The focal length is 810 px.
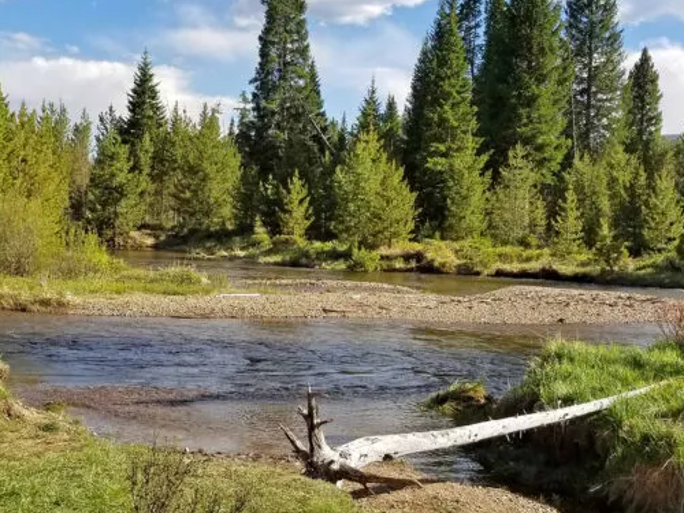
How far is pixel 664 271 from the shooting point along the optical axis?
4516 cm

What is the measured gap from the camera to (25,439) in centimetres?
1045

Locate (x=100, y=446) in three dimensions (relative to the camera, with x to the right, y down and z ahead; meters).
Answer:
(-3.01, 2.37, 10.28)

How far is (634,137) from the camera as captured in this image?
74.0 metres

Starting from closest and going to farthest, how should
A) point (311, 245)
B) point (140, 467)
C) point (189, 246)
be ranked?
point (140, 467) → point (311, 245) → point (189, 246)

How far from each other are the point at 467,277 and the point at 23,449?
1588 inches

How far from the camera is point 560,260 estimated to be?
49.2 meters

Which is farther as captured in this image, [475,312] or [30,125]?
[30,125]

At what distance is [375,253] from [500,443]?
39558mm

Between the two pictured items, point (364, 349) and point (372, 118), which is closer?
point (364, 349)

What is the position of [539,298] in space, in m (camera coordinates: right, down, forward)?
(8.31, 1.78, 34.14)

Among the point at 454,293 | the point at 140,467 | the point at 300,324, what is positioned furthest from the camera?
the point at 454,293

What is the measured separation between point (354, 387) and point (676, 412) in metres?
7.72

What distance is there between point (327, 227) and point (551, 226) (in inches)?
674

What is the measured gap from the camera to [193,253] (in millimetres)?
62582

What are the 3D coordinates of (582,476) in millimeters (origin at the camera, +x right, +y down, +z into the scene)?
(3293, 3016, 11205)

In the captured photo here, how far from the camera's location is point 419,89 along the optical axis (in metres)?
70.2

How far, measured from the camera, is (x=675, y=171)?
58994 mm

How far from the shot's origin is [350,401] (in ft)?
52.5

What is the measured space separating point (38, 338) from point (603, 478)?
1634cm

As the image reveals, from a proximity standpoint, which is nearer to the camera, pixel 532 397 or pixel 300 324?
pixel 532 397

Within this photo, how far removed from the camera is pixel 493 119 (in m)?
66.0

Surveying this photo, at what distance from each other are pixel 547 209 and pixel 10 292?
40463 millimetres
